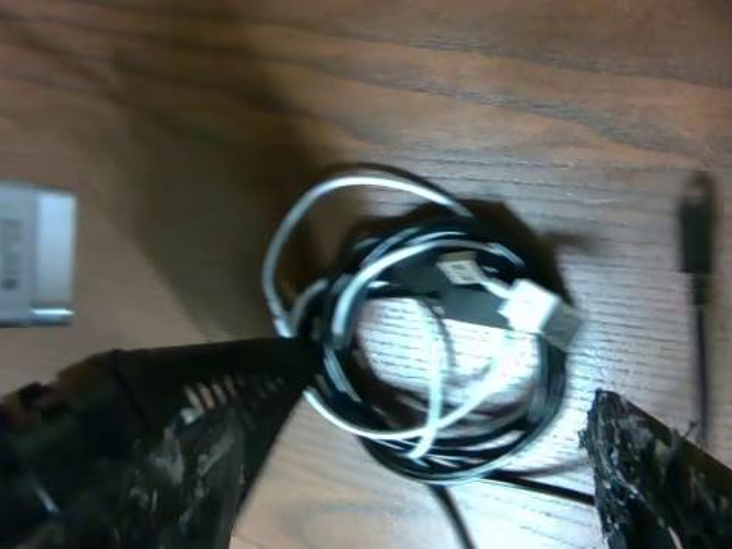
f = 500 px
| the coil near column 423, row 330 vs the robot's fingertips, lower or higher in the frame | higher |
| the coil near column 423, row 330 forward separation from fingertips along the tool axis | 0.104 m |
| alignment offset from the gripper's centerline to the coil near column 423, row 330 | right by 0.008 m, down by 0.036 m |
